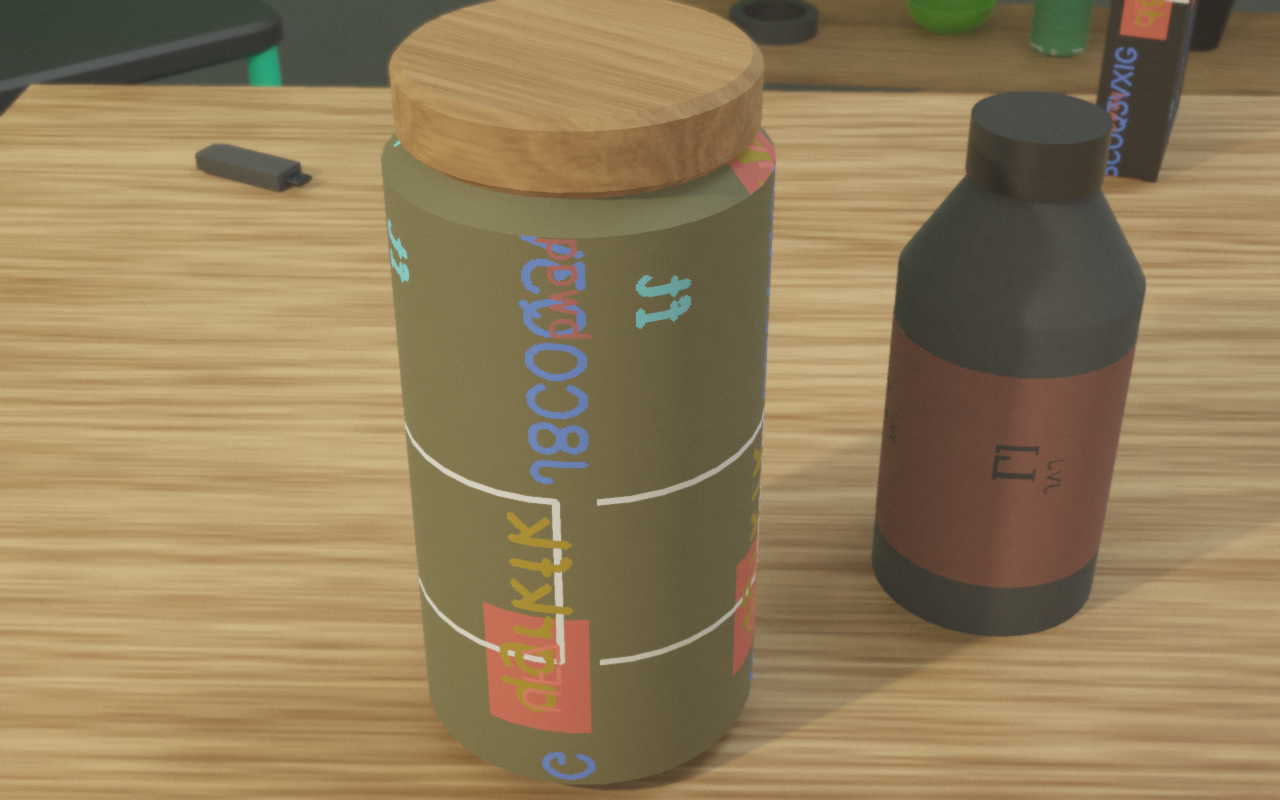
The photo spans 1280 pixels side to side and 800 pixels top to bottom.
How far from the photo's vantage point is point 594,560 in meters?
0.316

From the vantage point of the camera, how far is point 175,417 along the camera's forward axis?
480mm

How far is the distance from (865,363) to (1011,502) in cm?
13.6

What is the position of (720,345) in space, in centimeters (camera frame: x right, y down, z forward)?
(1.5, -1.0, 30.3)

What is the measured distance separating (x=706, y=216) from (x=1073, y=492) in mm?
137

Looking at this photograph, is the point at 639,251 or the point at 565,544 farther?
the point at 565,544

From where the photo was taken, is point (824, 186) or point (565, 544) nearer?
point (565, 544)

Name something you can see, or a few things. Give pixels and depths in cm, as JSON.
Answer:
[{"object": "jar", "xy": [583, 374], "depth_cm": 29.4}, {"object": "plug", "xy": [251, 167], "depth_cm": 61.2}]

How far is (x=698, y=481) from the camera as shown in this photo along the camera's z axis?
31.5 centimetres

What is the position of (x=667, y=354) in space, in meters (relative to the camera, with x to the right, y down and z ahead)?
(0.005, -0.008, 0.296)

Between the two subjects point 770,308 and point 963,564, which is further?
point 770,308

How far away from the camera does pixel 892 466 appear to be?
39.4 centimetres

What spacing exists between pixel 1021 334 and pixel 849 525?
0.322ft

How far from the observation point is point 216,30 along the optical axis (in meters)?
1.457

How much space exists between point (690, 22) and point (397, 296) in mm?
76

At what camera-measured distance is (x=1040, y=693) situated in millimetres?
379

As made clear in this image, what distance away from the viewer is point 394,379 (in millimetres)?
498

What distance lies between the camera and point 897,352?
380mm
